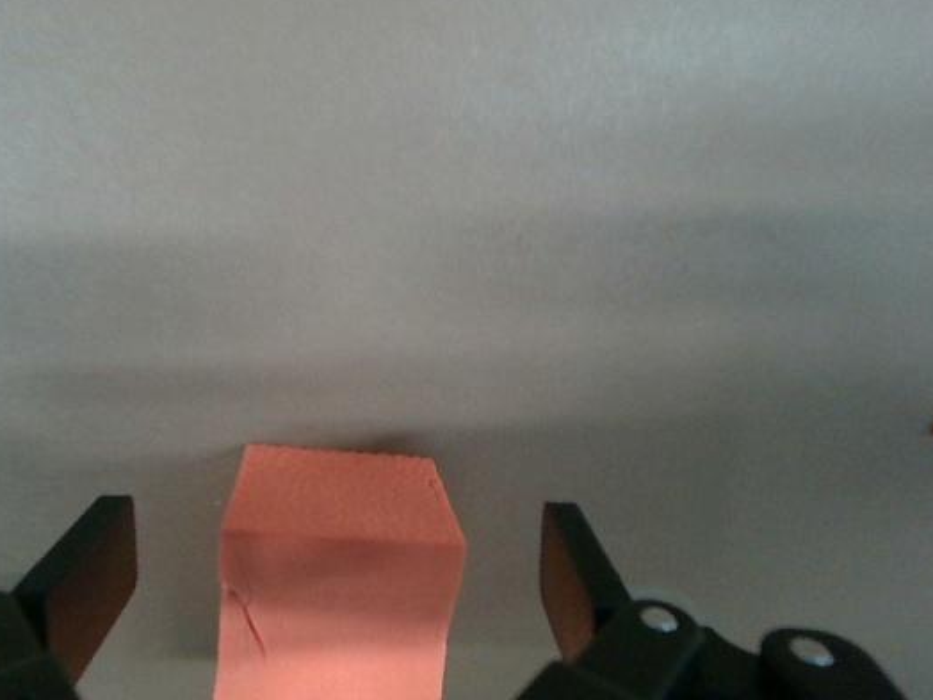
what depth is the small matte orange foam-like cube at
(in millimetres) Digits only.
156
